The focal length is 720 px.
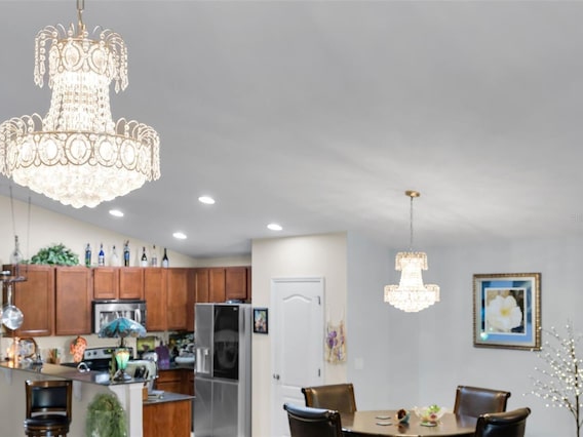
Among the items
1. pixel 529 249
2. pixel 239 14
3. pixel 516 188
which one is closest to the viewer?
pixel 239 14

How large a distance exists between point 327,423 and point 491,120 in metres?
2.35

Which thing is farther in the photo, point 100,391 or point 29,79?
point 100,391

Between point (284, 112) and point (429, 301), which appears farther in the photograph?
point (429, 301)

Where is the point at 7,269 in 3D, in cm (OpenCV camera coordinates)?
(-323, 58, 820)

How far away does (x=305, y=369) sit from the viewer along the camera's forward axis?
7.86 metres

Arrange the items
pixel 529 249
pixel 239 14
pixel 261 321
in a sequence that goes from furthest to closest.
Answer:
pixel 261 321, pixel 529 249, pixel 239 14

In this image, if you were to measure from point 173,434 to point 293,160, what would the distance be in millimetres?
2688

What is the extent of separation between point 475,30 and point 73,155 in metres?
1.91

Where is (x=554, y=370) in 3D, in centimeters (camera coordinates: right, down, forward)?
(244, 142, 678)

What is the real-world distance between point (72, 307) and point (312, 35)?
19.9 ft

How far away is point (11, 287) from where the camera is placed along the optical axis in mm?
8181

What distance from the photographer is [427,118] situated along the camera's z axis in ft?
14.4

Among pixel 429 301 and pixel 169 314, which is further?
pixel 169 314

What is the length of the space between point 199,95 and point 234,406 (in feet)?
16.0

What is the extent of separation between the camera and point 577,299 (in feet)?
21.9

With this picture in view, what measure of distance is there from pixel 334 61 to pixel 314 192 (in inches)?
102

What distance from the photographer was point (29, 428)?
20.4ft

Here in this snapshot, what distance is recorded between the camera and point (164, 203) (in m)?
7.51

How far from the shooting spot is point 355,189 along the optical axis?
6096mm

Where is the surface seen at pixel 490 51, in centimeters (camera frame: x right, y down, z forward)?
(95, -80, 350)

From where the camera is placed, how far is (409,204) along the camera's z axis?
6.35m

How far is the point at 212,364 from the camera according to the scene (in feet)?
28.7
